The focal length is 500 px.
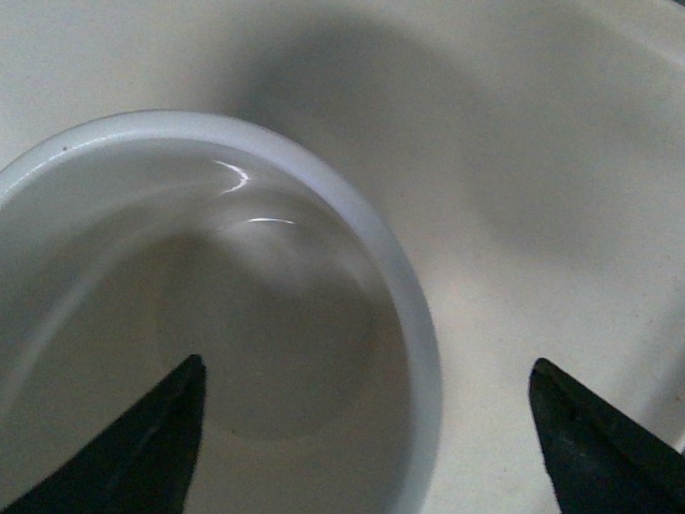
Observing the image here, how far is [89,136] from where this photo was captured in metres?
0.083

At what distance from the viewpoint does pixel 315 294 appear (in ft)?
0.539

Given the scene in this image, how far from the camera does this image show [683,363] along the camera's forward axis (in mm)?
158

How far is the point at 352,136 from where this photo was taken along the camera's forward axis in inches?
6.58

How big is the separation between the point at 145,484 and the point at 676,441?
15.6 centimetres

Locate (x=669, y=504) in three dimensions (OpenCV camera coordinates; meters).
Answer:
(0.043, 0.033, 0.066)

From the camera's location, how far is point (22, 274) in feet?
0.316

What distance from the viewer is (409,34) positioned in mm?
169

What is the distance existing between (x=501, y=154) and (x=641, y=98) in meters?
0.049

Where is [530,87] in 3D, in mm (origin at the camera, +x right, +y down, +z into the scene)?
(62, -56, 165)

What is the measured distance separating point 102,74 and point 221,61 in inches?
1.73

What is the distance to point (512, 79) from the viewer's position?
0.544ft

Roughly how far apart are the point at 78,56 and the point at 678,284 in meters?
0.220

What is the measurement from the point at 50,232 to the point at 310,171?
5.7cm

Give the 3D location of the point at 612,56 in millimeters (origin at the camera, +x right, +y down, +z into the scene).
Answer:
(89, -66, 165)

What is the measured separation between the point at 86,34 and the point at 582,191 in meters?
0.182

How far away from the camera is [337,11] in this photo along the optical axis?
170 mm

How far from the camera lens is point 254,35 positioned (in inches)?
6.75
